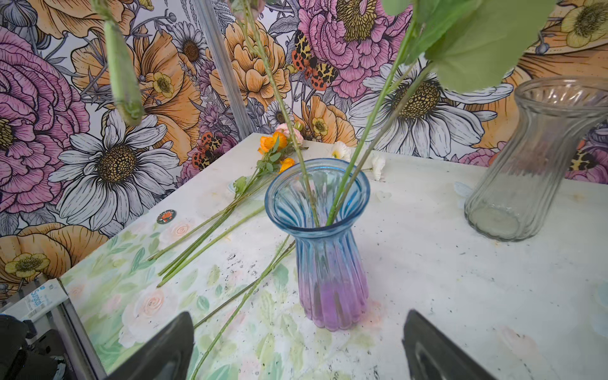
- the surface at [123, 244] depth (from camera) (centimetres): 54.8
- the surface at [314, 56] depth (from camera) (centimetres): 59.2
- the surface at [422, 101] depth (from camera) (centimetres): 50.8
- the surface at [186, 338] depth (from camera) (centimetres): 8.6
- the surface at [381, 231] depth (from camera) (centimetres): 42.4
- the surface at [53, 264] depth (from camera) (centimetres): 54.0
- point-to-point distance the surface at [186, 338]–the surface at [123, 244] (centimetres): 61.5
